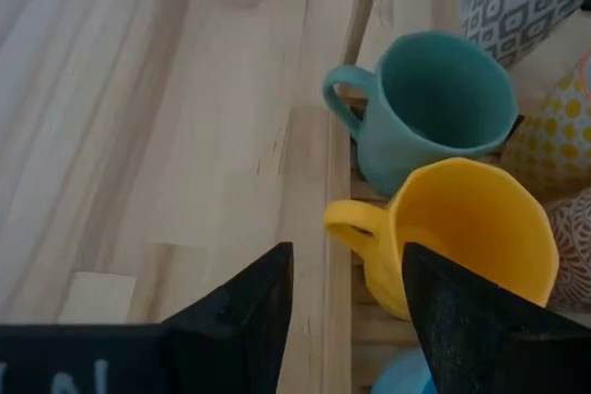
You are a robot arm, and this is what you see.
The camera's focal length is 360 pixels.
To slide the handle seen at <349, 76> toward the green mug seen at <442, 109>, which way do I push it, left or right, from the camera's view? Return JSON.

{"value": "right"}

Suppose the handle gets carried past the green mug seen at <442, 109> to its far side. Would it go left or right across the image? Return JSON.

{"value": "right"}

If detections are sorted by top-left-origin y in descending order, which comes first, the handle or the blue mug seen at <405, 375>? Return JSON.

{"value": "the blue mug"}

